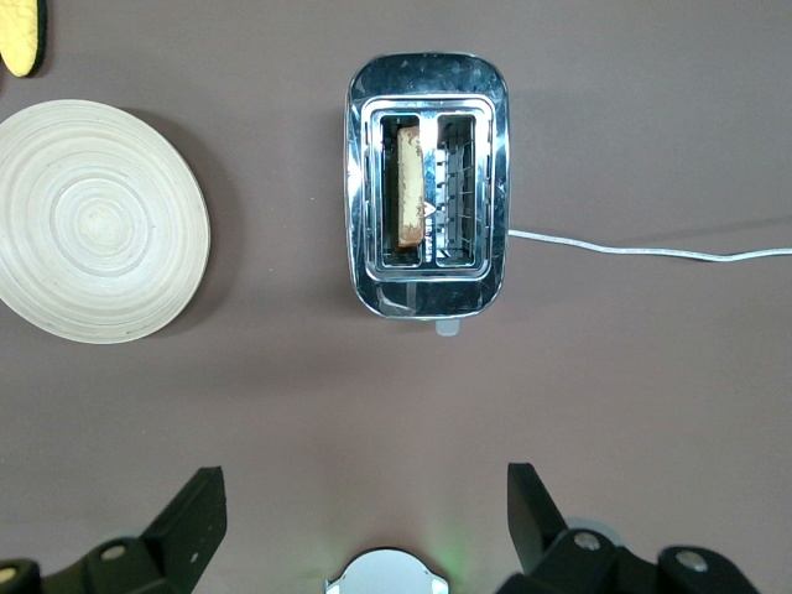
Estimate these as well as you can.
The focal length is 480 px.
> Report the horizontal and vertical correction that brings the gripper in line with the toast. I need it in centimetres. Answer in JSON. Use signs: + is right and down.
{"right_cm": 2.3, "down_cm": -12.3}
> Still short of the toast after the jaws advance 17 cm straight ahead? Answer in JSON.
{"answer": true}
